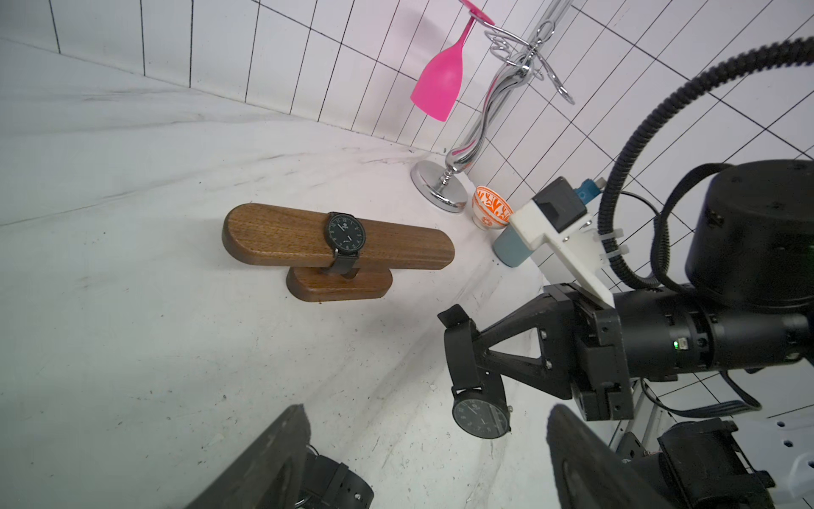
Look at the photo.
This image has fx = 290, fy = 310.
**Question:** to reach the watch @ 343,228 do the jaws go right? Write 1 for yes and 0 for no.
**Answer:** 0

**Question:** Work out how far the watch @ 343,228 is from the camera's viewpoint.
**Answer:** Around 10.9 in

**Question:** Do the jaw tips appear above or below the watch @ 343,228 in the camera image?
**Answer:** Below

